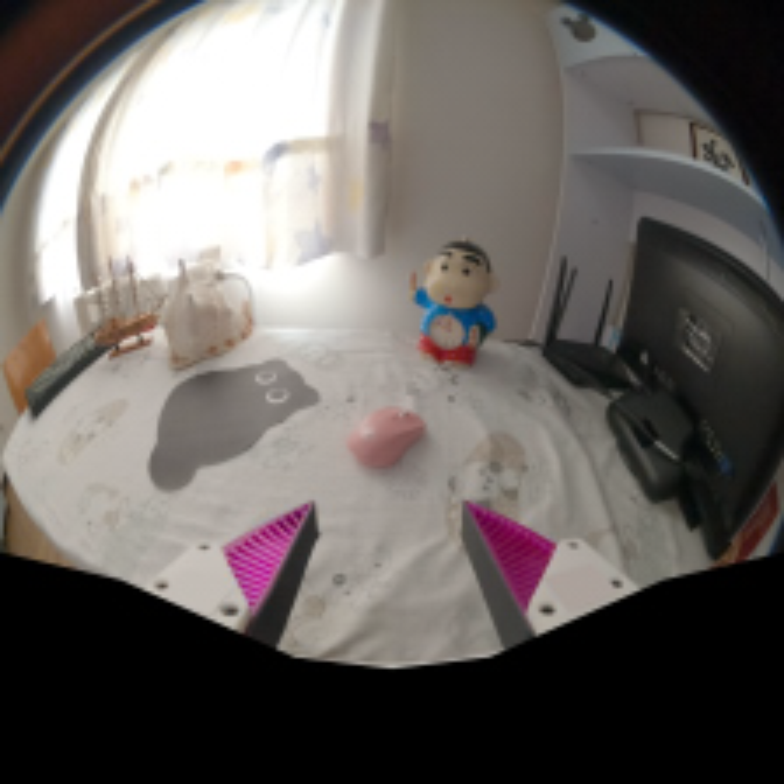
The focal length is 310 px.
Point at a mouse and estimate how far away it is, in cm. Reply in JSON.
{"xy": [386, 435], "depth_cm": 36.1}
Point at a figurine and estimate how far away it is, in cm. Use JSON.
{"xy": [456, 323], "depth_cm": 51.3}
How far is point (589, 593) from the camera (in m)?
0.061
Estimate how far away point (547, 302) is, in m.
0.785
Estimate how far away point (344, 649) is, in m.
0.181
